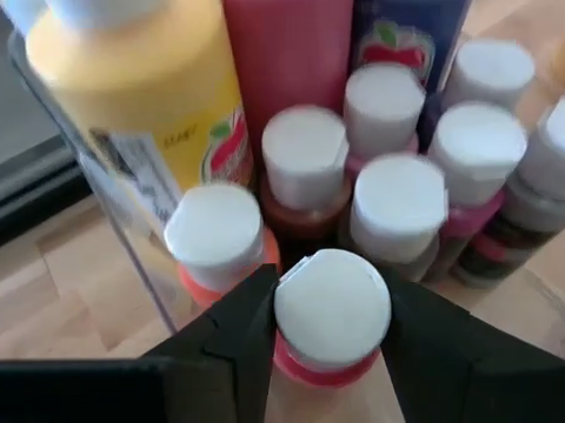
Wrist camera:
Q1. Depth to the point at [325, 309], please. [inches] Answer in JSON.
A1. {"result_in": 3.5}

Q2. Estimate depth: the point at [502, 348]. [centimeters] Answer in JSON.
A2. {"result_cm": 6.0}

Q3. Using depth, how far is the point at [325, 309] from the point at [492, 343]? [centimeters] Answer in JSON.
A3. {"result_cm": 3.7}

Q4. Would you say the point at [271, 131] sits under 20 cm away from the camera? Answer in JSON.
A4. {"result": true}

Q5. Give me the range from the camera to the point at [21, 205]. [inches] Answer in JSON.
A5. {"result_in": 8.7}

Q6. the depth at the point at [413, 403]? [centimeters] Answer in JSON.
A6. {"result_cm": 7.8}

